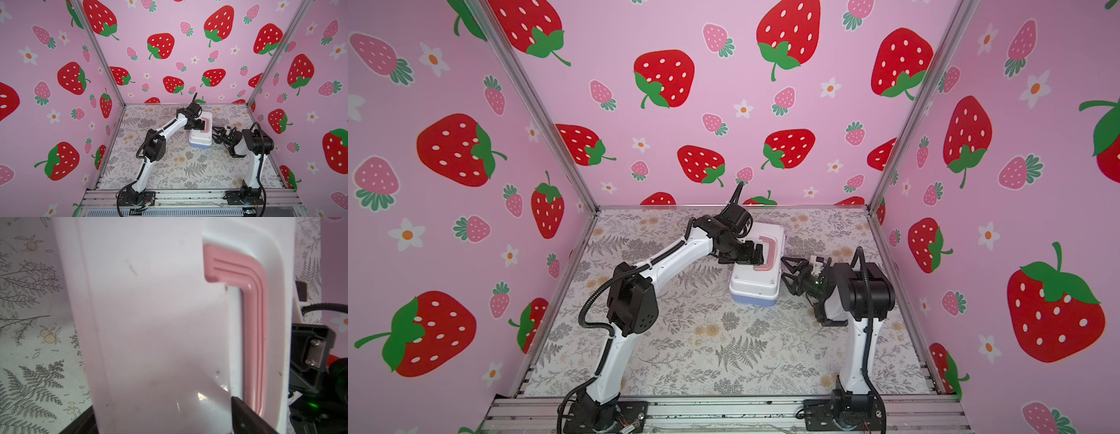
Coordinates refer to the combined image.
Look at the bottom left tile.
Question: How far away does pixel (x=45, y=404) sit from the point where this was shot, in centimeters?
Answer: It's about 14.4 centimeters away.

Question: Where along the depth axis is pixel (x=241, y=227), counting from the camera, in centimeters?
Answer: That's 7.6 centimeters.

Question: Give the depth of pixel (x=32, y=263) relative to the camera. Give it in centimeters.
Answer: I'd estimate 13.4 centimeters.

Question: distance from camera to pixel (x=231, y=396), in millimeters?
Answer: Maybe 91 millimeters.

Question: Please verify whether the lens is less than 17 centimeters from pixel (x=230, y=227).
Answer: Yes.

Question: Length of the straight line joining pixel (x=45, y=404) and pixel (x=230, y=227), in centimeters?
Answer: The distance is about 24.8 centimeters.

